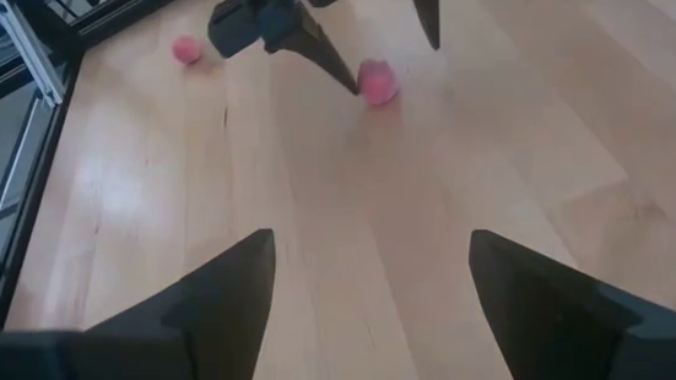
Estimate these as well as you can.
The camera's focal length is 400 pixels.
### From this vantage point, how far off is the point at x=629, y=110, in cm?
Around 22.1 cm.

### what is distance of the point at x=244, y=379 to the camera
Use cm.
Maybe 8.7 cm.

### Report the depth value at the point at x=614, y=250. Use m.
0.189 m or so.

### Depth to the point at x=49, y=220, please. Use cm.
It's 38.0 cm away.

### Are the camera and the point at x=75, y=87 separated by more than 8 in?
Yes.

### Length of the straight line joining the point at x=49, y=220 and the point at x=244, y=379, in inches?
I'd say 15.4 in.

